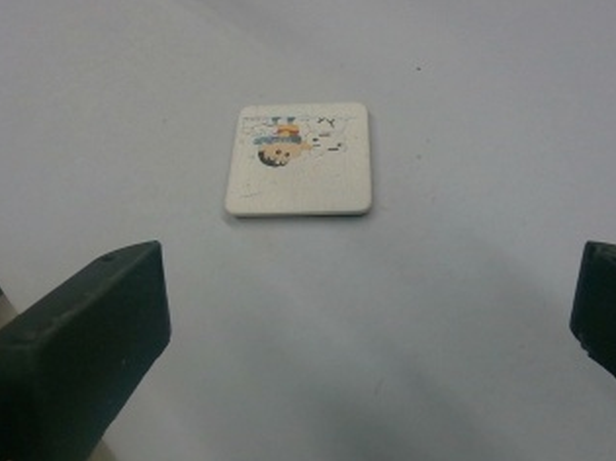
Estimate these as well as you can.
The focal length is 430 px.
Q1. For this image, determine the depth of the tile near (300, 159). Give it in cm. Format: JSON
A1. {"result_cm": 17.7}

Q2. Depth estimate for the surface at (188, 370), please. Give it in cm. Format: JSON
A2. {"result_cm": 14.4}

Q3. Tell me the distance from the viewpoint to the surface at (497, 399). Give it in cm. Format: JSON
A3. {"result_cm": 13.0}

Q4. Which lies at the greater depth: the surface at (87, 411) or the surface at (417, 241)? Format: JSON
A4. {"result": "surface at (417, 241)"}

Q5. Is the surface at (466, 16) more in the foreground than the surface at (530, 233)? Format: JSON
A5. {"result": false}

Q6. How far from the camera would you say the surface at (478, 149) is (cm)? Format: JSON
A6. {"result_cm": 17.8}

